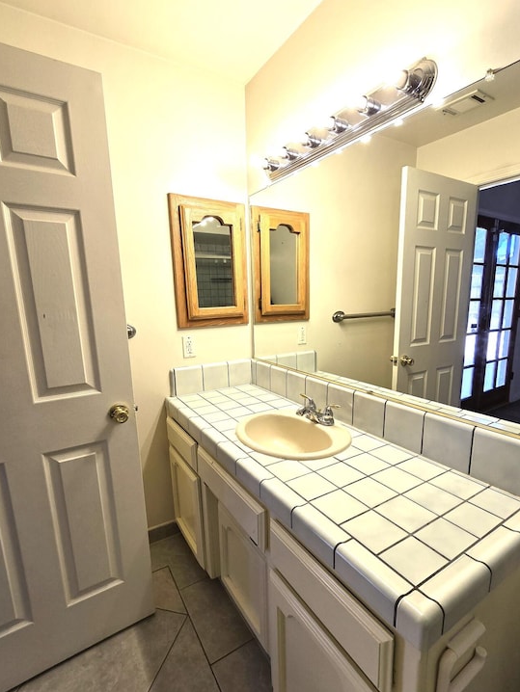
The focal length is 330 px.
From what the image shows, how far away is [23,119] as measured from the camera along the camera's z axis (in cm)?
97

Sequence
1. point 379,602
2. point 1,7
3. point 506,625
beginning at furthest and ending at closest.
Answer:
point 1,7
point 506,625
point 379,602

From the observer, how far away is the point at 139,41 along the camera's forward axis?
57.2 inches

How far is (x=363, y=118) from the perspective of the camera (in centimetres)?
115

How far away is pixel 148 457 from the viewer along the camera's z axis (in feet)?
5.82

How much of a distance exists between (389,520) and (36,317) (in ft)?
3.77

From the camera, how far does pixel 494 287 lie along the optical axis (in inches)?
35.5

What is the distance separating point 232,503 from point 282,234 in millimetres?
1280

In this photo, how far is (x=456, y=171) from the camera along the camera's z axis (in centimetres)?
94

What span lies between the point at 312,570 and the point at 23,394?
38.8 inches

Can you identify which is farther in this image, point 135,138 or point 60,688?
point 135,138

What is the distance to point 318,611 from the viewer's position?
28.5 inches

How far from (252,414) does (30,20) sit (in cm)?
176

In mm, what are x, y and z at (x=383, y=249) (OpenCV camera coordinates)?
(465, -363, 1209)

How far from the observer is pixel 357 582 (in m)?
0.62

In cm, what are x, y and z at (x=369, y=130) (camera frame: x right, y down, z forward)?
(39, -77, 115)

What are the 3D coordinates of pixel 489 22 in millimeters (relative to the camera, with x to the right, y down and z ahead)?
(577, -811, 803)

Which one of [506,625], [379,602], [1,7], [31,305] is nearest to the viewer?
[379,602]

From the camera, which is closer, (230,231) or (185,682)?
(185,682)

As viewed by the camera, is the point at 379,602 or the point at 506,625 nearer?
the point at 379,602

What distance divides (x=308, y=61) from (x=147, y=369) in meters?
1.56

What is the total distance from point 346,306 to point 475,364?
57 cm

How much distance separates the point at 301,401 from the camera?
61.9 inches
